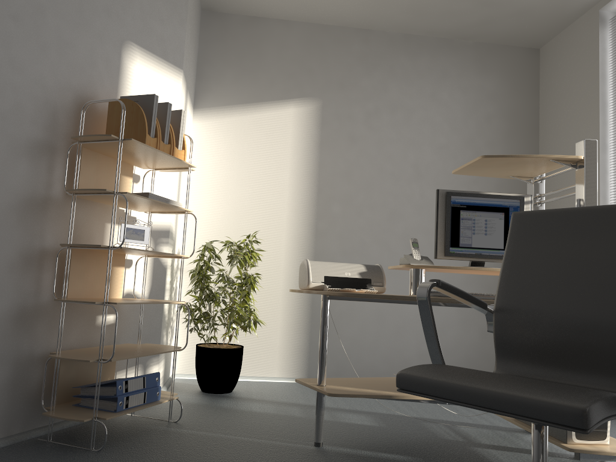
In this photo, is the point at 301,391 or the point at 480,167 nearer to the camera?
the point at 480,167

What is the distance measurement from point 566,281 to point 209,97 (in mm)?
3417

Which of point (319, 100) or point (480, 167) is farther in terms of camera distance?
point (319, 100)

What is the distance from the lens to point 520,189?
464 cm

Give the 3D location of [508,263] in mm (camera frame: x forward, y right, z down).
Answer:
(1787, 670, 108)

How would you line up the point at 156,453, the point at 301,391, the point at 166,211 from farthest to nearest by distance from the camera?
the point at 301,391, the point at 166,211, the point at 156,453

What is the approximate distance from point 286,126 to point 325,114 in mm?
344

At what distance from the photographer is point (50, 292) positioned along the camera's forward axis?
253 centimetres

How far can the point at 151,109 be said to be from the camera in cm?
269

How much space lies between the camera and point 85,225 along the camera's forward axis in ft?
9.00

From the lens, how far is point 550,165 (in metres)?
2.84

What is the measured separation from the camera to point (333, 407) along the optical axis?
11.1 feet

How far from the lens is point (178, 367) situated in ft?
13.5

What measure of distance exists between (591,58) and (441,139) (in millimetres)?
1256

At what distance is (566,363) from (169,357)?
2966 mm

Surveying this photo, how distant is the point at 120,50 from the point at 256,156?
1580mm

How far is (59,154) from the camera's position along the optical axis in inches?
101

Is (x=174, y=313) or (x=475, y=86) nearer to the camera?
(x=174, y=313)

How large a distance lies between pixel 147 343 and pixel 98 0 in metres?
1.95

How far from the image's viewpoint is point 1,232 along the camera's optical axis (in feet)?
7.48

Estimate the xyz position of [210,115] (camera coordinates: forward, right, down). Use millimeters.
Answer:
(4359, -794, -946)

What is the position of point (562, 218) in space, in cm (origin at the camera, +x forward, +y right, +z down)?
(172, 82, -4)

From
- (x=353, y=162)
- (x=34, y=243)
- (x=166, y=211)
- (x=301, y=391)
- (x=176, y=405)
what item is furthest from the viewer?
(x=353, y=162)
